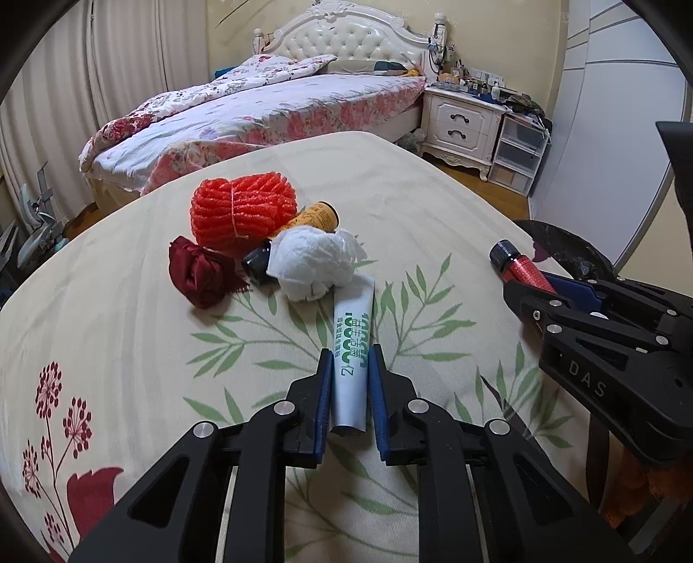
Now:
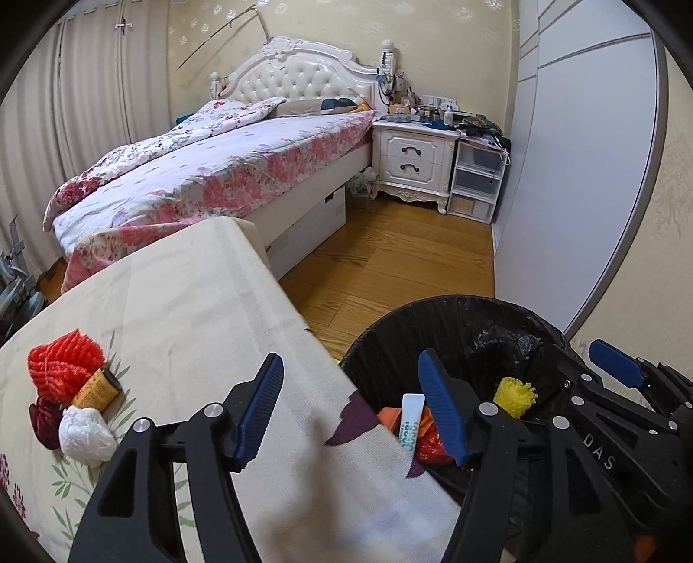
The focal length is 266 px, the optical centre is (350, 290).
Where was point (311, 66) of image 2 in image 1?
[361, 29]
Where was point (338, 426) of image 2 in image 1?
[534, 252]
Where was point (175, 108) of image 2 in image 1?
[214, 63]
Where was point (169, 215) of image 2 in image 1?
[256, 139]
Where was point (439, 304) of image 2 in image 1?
[531, 225]
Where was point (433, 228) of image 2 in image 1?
[475, 193]
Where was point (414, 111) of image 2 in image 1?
[463, 82]
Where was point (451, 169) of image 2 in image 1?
[495, 141]
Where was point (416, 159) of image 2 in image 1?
[464, 127]
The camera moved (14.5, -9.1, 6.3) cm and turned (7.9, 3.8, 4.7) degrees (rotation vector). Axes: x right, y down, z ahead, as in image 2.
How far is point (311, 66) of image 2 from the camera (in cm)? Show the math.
Same point in image 1: (361, 29)
Lens distortion: too large to triangulate
Depth: about 154.3 cm
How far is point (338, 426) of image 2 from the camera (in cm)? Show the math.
Same point in image 1: (534, 252)
Lens distortion: too large to triangulate
Depth: about 13.0 cm
